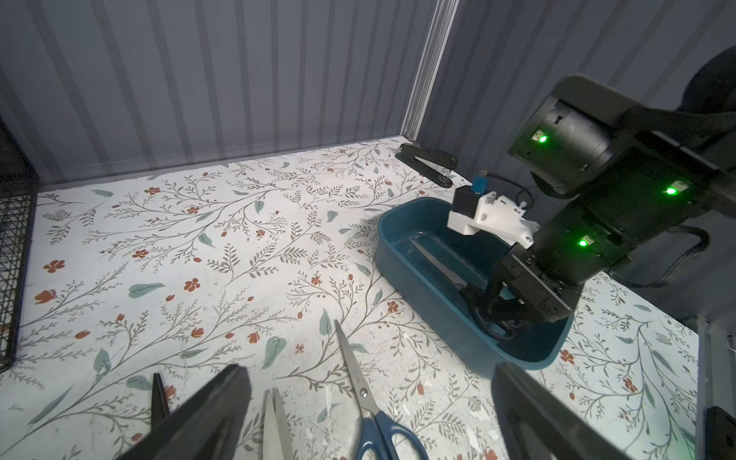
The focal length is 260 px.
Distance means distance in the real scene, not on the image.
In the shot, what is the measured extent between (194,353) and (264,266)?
0.116 meters

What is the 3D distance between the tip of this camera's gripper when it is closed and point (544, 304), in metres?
0.199

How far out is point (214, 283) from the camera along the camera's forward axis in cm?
30.7

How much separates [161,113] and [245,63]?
15.7cm

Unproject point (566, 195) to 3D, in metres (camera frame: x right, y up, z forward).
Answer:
(0.164, 0.026, 0.213)

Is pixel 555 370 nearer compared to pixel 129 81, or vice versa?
pixel 555 370

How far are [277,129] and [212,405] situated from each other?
0.556m

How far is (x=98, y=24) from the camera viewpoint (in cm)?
32.7

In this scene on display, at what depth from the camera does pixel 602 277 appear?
0.469m

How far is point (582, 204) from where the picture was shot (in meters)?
0.209

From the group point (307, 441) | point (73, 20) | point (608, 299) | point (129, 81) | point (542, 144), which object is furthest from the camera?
point (608, 299)

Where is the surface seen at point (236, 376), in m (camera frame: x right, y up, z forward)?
(-0.045, -0.047, 0.088)

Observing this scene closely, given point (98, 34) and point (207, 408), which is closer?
point (207, 408)

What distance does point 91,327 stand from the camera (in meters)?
0.248

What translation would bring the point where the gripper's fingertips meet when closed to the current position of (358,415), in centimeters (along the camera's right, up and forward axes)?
(-0.8, -11.3, 14.7)

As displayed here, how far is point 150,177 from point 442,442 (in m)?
0.524

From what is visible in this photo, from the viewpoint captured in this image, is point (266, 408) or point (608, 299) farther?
point (608, 299)

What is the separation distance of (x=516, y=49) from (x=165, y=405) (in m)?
0.775

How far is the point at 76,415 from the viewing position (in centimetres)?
20.3

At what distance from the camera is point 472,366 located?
286 millimetres

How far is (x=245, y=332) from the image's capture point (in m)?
0.274

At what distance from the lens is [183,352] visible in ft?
0.817

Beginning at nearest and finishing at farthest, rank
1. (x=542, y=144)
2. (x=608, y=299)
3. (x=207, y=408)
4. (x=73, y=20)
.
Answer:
(x=207, y=408) → (x=542, y=144) → (x=73, y=20) → (x=608, y=299)

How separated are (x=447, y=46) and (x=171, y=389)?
813 mm

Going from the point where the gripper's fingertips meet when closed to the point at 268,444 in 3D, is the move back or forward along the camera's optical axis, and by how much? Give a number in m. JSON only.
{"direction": "forward", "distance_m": 0.117}

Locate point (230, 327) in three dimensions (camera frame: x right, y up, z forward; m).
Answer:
(-0.146, -0.098, 0.274)

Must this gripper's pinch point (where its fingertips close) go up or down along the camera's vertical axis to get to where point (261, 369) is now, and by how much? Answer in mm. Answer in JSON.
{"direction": "down", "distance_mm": 78}
